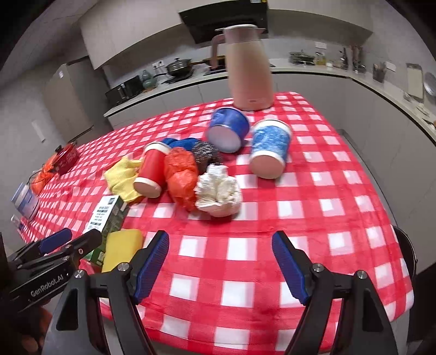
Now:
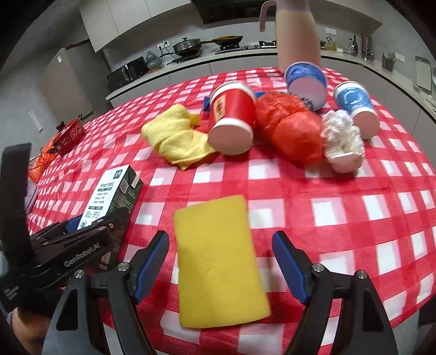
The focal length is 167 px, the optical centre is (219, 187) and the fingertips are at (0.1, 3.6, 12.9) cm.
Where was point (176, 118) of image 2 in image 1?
[123, 168]
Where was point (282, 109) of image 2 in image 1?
[172, 169]
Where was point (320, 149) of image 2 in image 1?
[188, 201]
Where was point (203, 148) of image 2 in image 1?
[135, 192]
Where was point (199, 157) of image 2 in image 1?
[133, 198]
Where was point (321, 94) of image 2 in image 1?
[233, 139]
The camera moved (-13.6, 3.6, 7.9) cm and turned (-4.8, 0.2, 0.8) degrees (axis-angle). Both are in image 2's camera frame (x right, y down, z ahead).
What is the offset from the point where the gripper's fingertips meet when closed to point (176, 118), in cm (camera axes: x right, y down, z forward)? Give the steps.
In image 1: (123, 168)
Lens distortion: too large to triangulate
Estimated depth ≈ 21.7 cm
Right of the camera ≈ -6.1 cm
Down from the camera ≈ -9.8 cm
Offset = (right, down, depth) − fingertips = (-6.1, -9.8, 21.7) − (0.1, 3.6, 12.9) = (-6.2, -13.4, 8.8) cm
Between the fingers? no
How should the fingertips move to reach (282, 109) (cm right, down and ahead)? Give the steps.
In image 1: (172, 169)
Lens distortion: too large to triangulate
Estimated depth ≈ 15.4 cm
Right of the camera ≈ 6.7 cm
Down from the camera ≈ -8.2 cm
Offset = (right, down, depth) − fingertips = (6.7, -8.2, 15.4) − (0.1, 3.6, 12.9) = (6.6, -11.8, 2.5) cm
Between the fingers? no
